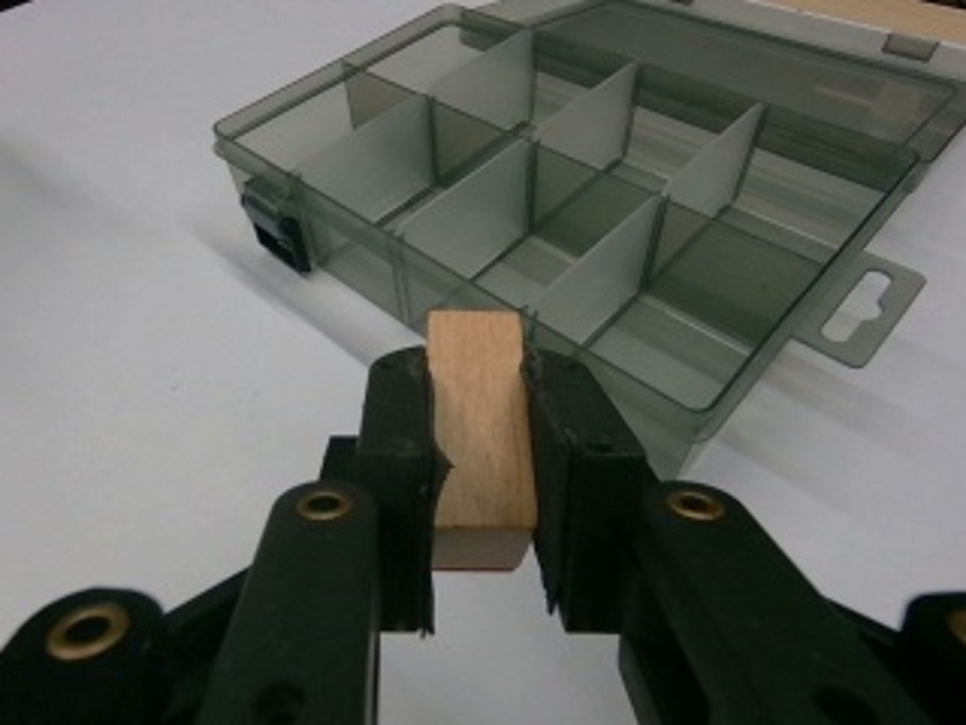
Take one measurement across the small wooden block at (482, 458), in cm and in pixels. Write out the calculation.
Real size ~ 3.4 cm
Edge pixels: (478, 311), (485, 567)
Size in pixels = sqrt((485 - 478)**2 + (567 - 311)**2) = 256 px
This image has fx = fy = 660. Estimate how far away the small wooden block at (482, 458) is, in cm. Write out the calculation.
Depth = focal length * real size / size in pixels = 660 * 3.4 / 256 = 8.8 cm
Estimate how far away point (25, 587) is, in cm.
17.4
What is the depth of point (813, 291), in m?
0.165
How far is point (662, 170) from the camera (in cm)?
26.3
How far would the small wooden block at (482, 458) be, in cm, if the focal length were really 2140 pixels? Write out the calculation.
Depth = focal length * real size / size in pixels = 2140 * 3.4 / 256 = 28.4 cm
